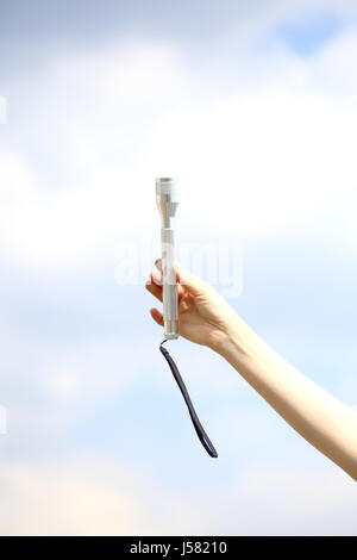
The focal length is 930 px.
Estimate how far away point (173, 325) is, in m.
0.965
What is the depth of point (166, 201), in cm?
95.6
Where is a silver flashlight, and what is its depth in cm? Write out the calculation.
Position in the image: (168, 253)
Edges: (166, 178), (171, 338)
Size in pixels = √((171 − 166)² + (338 − 178)²) = 160 px
Physical size ≈ 16.5 cm
Distance = focal length × physical size / size in pixels = 930 × 16.5 / 160 = 95.9 cm
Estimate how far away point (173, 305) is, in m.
0.959
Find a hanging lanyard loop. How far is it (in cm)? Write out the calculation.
Position in the image: (189, 404)
Edges: (162, 342), (213, 456)
Size in pixels = √((213 − 162)² + (456 − 342)²) = 125 px
Physical size ≈ 12.7 cm
Distance = focal length × physical size / size in pixels = 930 × 12.7 / 125 = 94.5 cm
